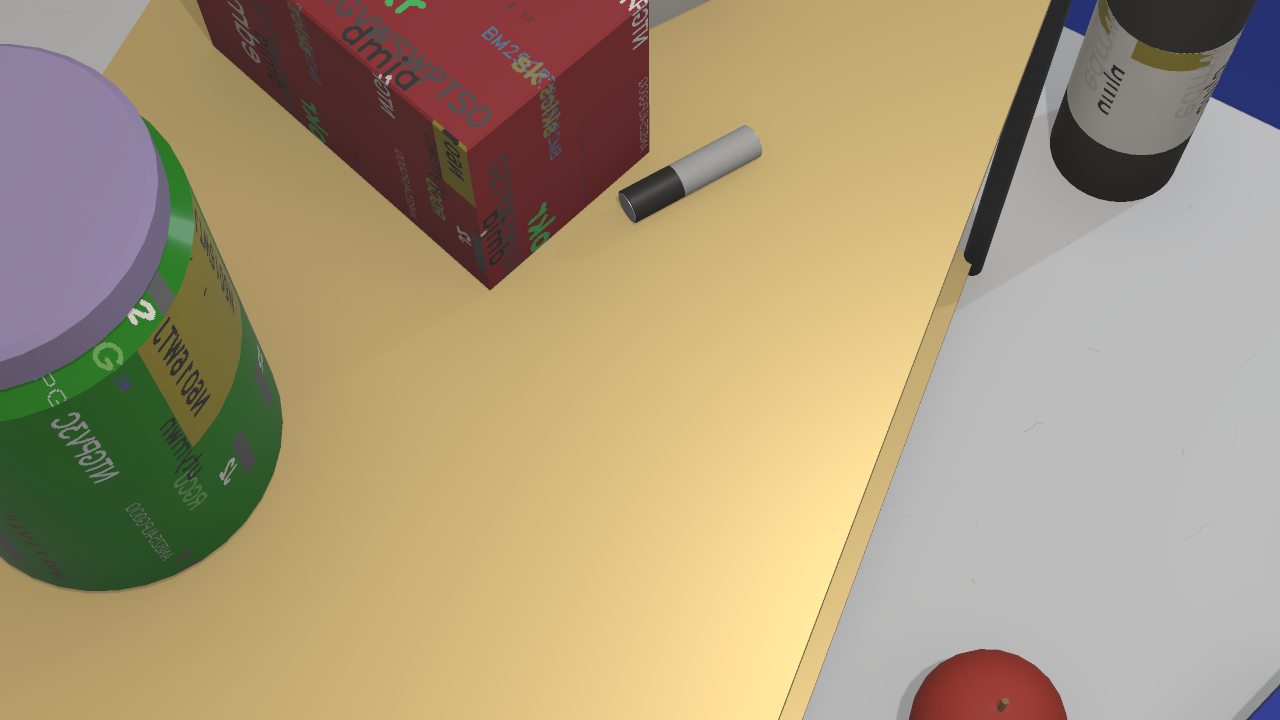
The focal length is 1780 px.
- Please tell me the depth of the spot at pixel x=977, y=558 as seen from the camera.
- 751 millimetres
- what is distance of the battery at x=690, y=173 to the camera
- 518 millimetres
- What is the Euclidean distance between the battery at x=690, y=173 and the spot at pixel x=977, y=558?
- 299 millimetres
